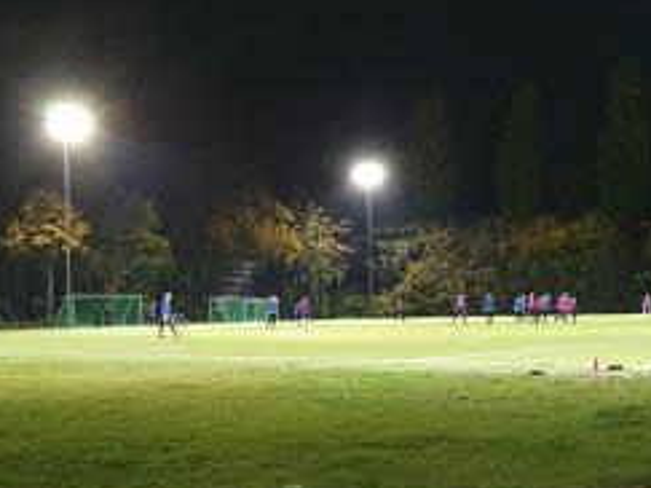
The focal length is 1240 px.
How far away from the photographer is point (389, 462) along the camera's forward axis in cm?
1215

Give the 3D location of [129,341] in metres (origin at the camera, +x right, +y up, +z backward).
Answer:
(-6.72, -3.38, -42.84)

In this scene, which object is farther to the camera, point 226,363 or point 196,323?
point 196,323

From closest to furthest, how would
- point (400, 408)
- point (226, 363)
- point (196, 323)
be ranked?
point (400, 408)
point (226, 363)
point (196, 323)

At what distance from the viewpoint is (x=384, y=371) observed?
81.3ft

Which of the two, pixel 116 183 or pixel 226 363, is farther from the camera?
pixel 116 183

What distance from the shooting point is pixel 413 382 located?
22038 millimetres

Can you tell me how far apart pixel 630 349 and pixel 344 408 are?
56.5 ft

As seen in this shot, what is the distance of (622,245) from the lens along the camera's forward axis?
79.4 metres

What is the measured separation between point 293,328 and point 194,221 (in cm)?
2263

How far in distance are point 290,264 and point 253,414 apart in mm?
62599

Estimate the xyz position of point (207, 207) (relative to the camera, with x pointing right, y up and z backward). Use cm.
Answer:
(-746, 225, -7944)

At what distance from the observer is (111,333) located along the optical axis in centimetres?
5294

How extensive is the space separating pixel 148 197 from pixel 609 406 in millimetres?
61879

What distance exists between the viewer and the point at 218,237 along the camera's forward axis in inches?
2997

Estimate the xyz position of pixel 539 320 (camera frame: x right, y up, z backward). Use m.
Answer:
(10.69, -3.82, -61.74)

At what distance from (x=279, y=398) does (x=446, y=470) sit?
779cm

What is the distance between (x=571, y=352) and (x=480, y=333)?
609 inches

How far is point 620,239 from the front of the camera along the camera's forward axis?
7940cm

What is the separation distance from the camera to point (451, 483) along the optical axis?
35.8 feet

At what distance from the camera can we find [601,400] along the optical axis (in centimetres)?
1788

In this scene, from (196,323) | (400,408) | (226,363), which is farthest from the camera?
(196,323)

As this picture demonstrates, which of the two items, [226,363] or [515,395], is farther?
[226,363]
